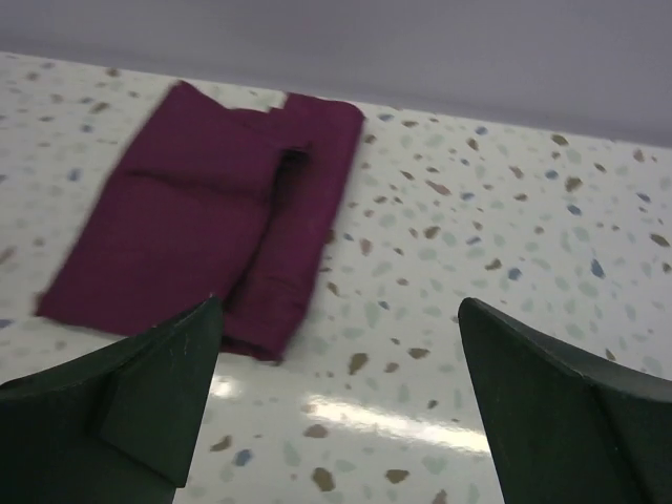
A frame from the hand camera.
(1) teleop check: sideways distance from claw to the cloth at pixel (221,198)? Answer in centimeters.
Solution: 12.7 cm left
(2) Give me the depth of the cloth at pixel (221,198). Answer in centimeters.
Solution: 42.7 cm
